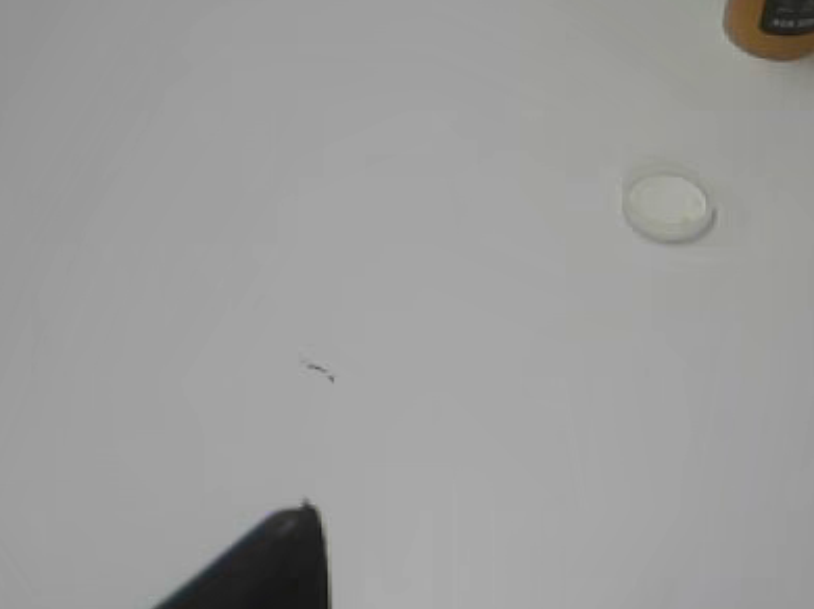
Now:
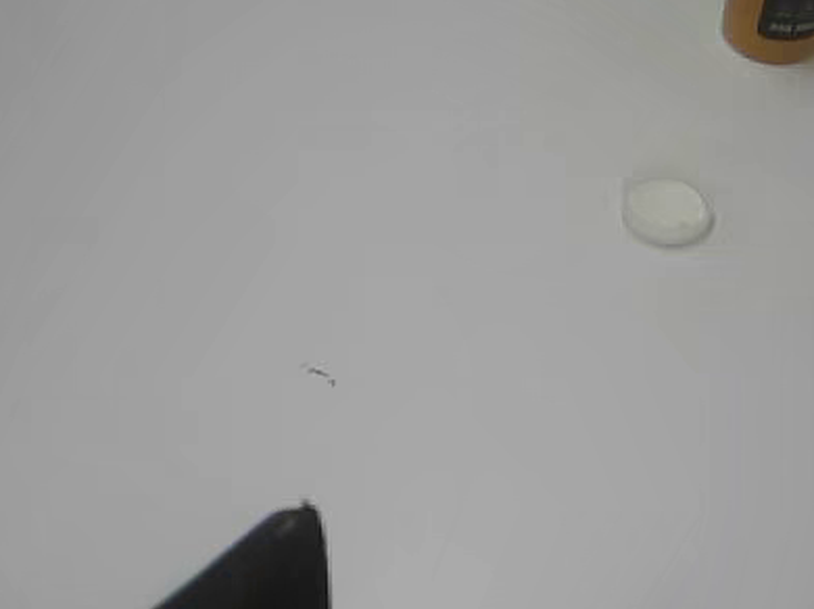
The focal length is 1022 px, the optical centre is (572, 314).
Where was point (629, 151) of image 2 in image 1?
[630, 147]
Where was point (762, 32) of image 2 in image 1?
[764, 27]
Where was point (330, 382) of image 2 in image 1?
[329, 378]
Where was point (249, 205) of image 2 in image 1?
[248, 200]
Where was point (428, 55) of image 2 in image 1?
[429, 50]
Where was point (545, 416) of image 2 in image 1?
[546, 412]
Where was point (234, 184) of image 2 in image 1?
[233, 179]
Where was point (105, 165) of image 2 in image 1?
[103, 160]
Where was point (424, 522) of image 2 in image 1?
[424, 519]
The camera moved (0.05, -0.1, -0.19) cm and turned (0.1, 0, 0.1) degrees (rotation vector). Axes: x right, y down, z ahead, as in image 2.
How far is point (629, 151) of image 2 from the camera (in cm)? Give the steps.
Match in image 1: (630, 147)
Lens distortion: small
Without the rotation = (630, 147) rotated by (-0.1, 0, -0.1) degrees = (630, 149)
Disparity in y = 149 - 151 = -2 px, too small to triangulate
Depth by eye ≈ 46.3 cm
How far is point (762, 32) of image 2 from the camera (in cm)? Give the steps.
Match in image 1: (764, 27)
Lens distortion: small
Without the rotation = (764, 27) rotated by (-0.1, 0, -0.1) degrees = (763, 29)
Disparity in y = 29 - 32 = -3 px, too small to triangulate
Depth by eye ≈ 48.6 cm
